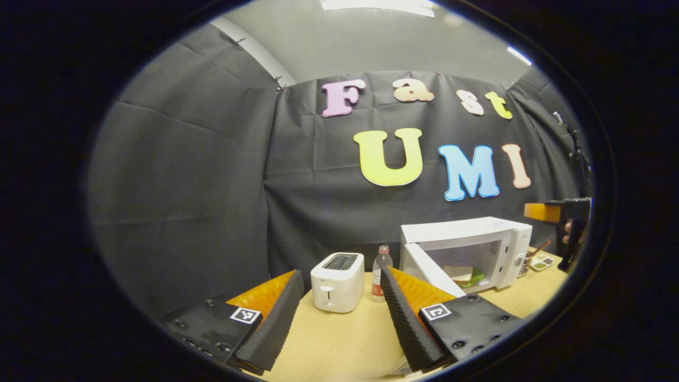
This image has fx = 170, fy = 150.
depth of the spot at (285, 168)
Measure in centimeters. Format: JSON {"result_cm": 87.0}
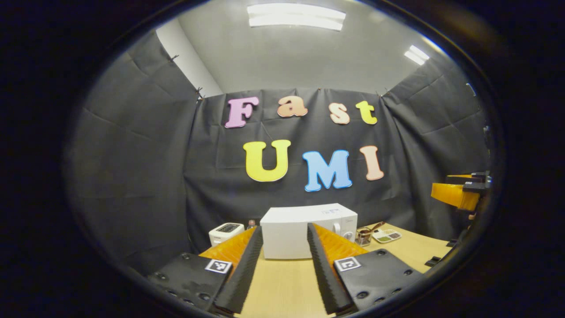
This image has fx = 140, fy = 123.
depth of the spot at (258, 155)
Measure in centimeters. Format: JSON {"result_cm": 103.3}
